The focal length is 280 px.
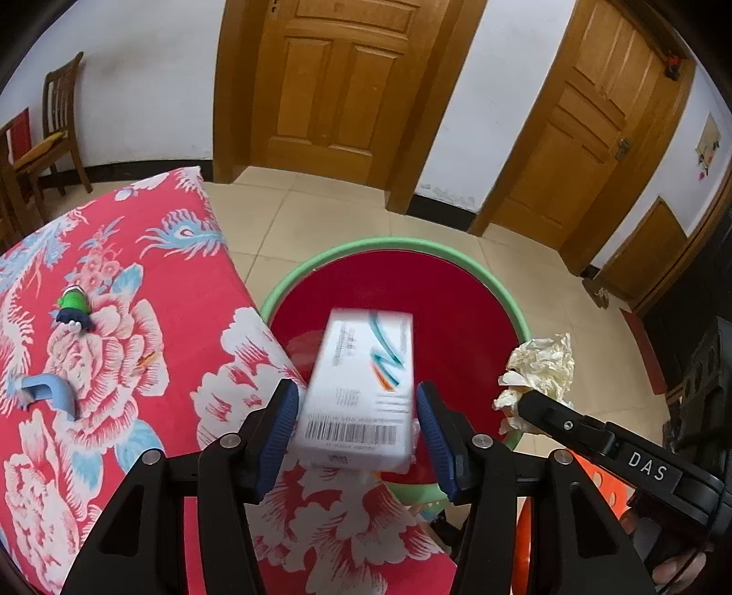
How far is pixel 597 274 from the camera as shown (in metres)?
1.46

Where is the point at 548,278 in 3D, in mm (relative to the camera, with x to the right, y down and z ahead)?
(1086, -198, 1357)

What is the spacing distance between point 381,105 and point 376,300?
120.5 centimetres

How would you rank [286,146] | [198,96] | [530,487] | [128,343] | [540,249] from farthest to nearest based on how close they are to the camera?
[540,249] → [286,146] → [198,96] → [128,343] → [530,487]

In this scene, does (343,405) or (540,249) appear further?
(540,249)

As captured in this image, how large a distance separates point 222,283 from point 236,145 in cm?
131.5

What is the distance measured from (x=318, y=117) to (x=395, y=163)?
449 mm

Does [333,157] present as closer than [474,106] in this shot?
No

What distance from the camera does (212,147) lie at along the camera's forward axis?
1.04 meters

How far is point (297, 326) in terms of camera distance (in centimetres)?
28.1

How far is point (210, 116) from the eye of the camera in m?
0.91

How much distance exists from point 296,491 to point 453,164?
131.4cm

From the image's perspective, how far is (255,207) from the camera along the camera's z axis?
1.12m

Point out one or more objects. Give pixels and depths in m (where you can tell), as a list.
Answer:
- red floral tablecloth (114, 366)
- green-and-blue toy (73, 309)
- white medicine box (361, 389): 0.122 m

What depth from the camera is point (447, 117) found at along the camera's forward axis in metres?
0.92

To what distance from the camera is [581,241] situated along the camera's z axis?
4.585 feet

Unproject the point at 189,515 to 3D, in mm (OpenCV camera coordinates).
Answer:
(-83, 98, 92)

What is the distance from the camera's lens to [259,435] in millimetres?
78
